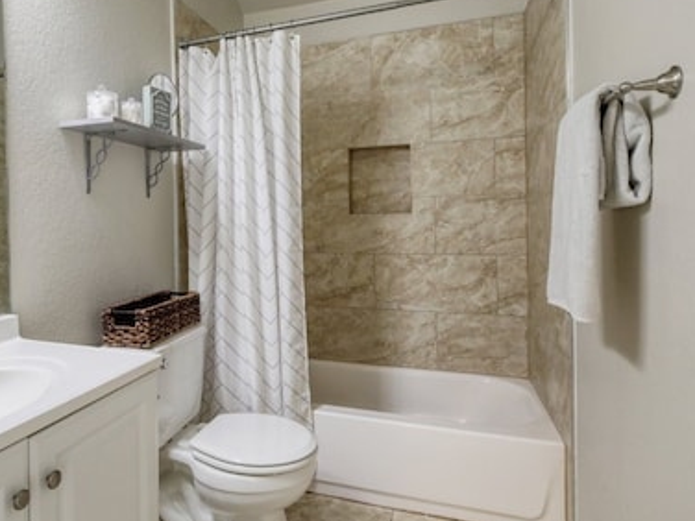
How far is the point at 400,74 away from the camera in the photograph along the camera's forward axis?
8.58 ft

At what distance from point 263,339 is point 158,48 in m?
1.35

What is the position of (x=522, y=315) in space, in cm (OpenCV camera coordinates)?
(86, 26, 264)

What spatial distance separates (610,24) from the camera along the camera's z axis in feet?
4.32

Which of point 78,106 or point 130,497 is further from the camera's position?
point 78,106

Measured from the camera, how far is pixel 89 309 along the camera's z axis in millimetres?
1448

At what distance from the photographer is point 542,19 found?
6.80ft

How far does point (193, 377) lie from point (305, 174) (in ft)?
4.92

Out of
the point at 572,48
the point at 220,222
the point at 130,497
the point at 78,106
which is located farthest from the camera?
the point at 220,222

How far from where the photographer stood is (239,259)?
6.44 ft

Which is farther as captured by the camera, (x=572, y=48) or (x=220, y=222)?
(x=220, y=222)

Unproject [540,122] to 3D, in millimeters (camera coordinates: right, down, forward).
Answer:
(818, -621, 2170)

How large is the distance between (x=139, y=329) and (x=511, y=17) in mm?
2398

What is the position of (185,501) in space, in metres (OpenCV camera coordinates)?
(-0.62, 0.90, 1.71)

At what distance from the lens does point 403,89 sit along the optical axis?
2.63 m

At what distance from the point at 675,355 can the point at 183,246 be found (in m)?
1.76

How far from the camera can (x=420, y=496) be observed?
2.00 metres

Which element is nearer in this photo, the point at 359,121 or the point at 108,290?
the point at 108,290

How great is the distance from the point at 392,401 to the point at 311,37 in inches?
86.3

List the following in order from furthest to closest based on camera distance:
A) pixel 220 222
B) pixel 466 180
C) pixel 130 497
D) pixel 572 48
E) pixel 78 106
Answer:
pixel 466 180 > pixel 220 222 > pixel 572 48 > pixel 78 106 > pixel 130 497

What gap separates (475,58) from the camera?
2538mm

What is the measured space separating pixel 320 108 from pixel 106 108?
1.59m

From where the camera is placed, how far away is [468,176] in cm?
262
